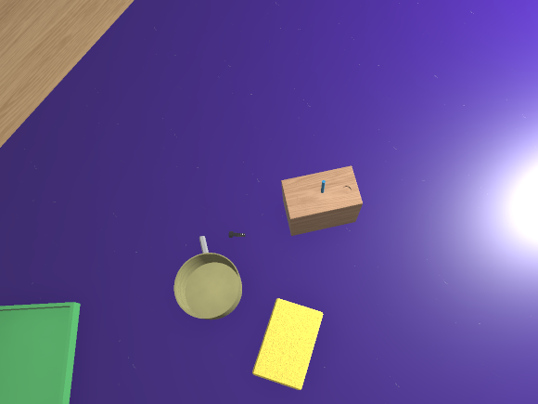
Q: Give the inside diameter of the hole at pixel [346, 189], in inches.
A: around 0.5 inches
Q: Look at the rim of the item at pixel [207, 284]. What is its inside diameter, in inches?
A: around 3.5 inches
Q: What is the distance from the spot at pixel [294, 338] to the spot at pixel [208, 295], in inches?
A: around 5.8 inches
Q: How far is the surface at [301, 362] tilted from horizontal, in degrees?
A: around 1 deg
